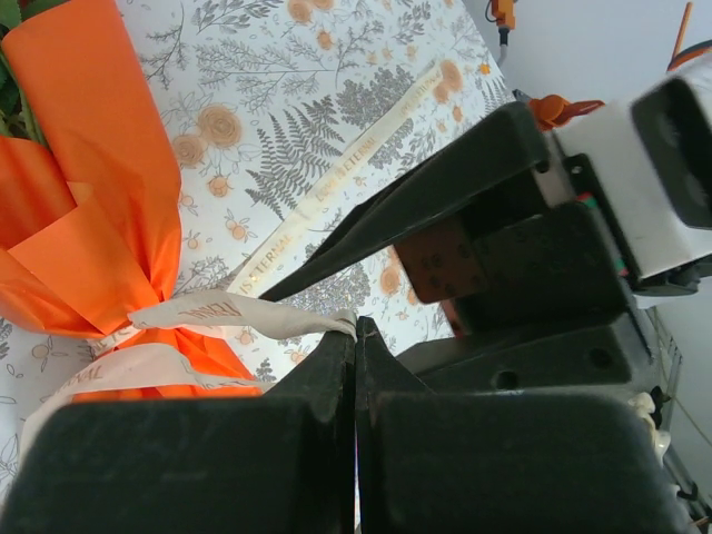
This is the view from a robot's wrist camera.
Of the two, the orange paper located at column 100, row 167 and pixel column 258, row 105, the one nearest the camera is the orange paper located at column 100, row 167.
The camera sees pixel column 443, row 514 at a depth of 2.9 cm.
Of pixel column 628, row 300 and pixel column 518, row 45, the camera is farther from pixel column 518, row 45.
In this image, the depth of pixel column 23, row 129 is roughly 27.5 cm.
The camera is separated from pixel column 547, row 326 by 15.3 cm.
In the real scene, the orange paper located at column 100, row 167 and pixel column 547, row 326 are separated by 27.9 cm, point to point.
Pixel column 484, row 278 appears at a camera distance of 17.8 cm.
